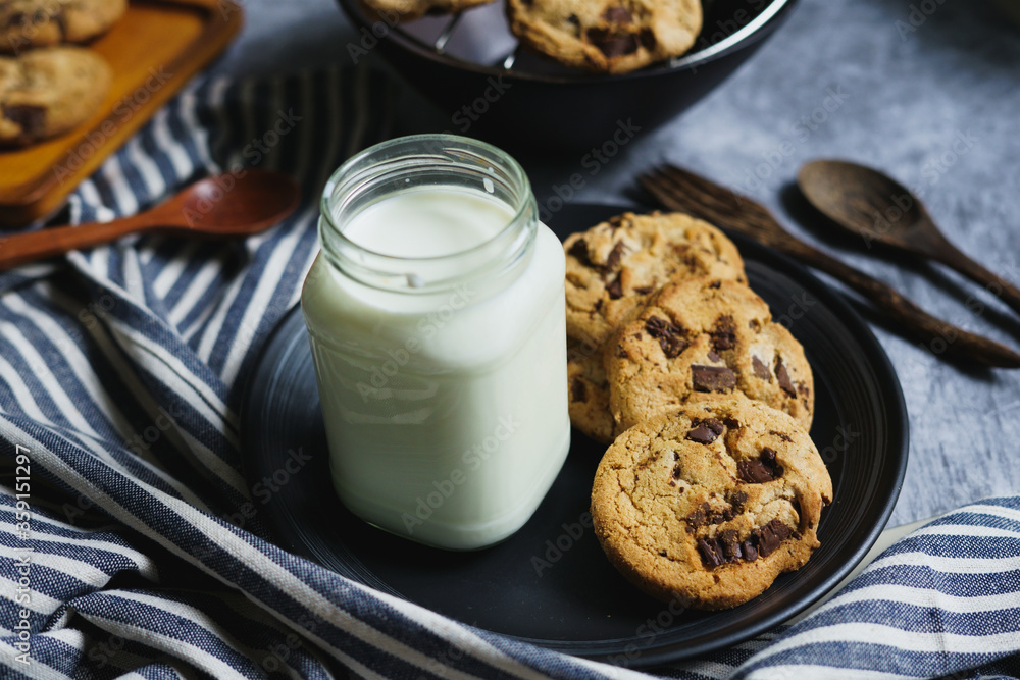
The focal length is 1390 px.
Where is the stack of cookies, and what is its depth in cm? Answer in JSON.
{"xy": [690, 412], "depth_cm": 42.1}
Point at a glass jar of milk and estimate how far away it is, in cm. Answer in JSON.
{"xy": [439, 340], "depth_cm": 36.8}
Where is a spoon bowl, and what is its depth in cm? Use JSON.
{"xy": [864, 201], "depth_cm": 55.2}
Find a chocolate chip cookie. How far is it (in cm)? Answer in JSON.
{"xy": [710, 502], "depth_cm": 40.0}
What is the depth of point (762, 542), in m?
0.39
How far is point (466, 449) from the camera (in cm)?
39.1
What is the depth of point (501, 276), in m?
0.38
